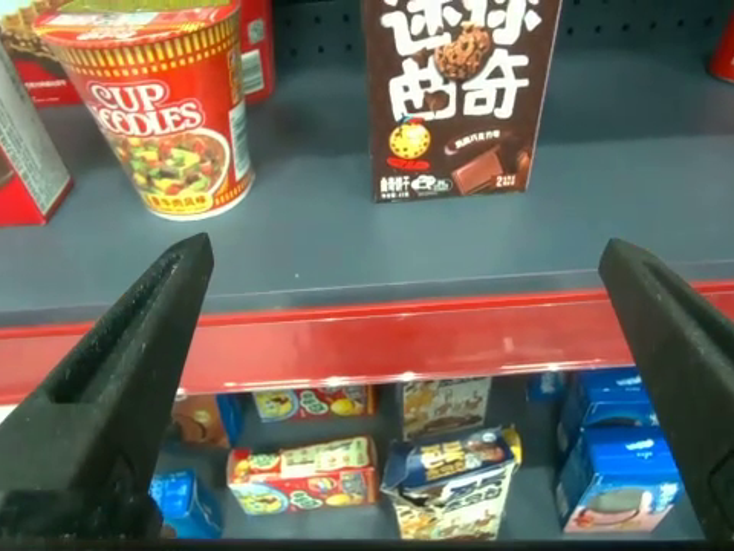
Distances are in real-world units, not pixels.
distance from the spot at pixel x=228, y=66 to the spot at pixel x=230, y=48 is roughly 8 millimetres
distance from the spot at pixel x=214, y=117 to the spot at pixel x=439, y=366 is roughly 166 millimetres
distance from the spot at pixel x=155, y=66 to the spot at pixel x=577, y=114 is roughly 289 millimetres
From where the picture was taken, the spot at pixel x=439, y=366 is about 247 millimetres away.
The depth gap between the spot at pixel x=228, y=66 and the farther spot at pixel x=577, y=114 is 124 millimetres.
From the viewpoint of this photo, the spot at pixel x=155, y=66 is 224 millimetres away.
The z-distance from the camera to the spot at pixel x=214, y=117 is 254 millimetres.
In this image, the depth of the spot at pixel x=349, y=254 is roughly 261 millimetres.
